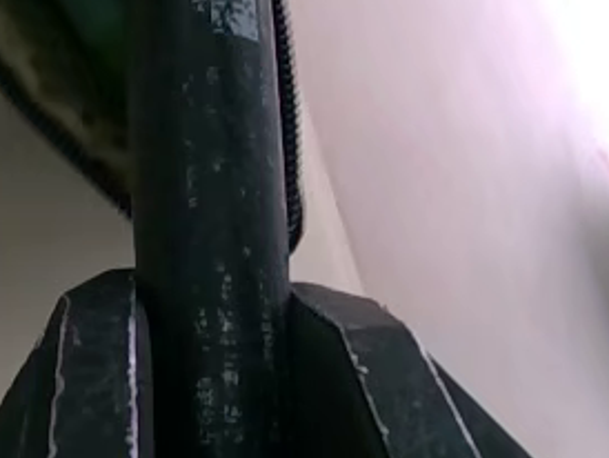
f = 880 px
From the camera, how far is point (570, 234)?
Approximately 42.7 cm
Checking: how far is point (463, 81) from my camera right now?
Approximately 41.2 cm
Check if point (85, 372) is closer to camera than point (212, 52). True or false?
True
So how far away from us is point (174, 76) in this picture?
Approximately 9.8 cm
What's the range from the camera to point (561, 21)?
Approximately 51.1 cm
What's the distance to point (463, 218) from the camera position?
Approximately 37.2 cm
